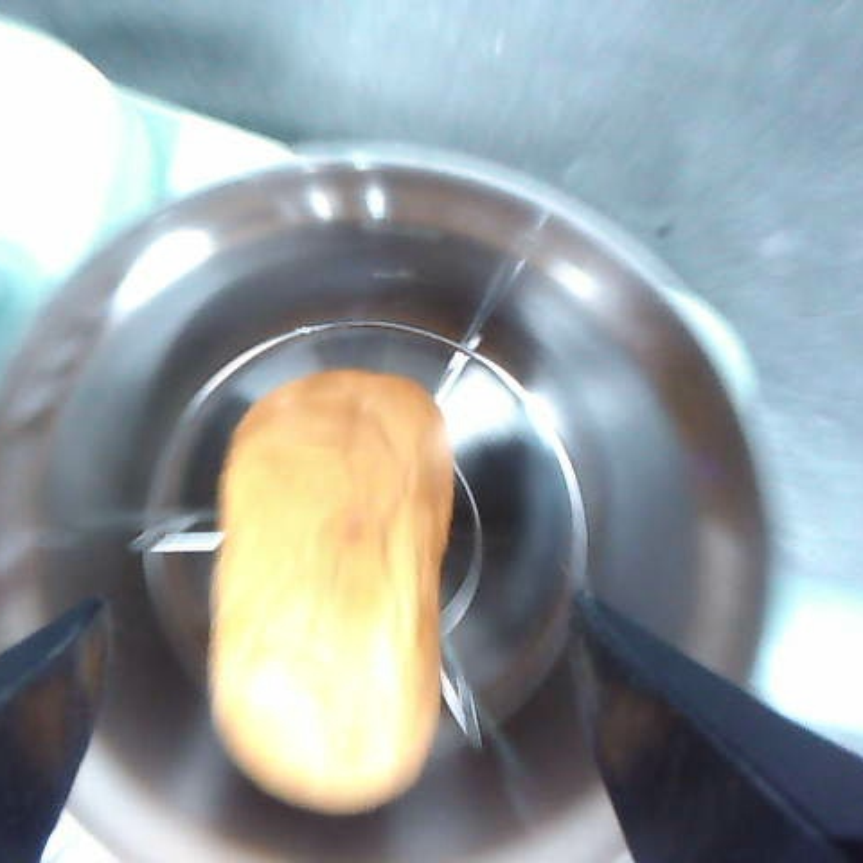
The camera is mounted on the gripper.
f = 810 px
Operator: Edge to edge, how wide is the orange-brown potato?
Robot: 4.8 cm or so.
Operator: What is the distance between the camera and the orange-brown potato?
Robot: 16.1 cm from the camera.
Operator: Tell me the actual length of the orange-brown potato.
Robot: I make the orange-brown potato about 9.6 cm.
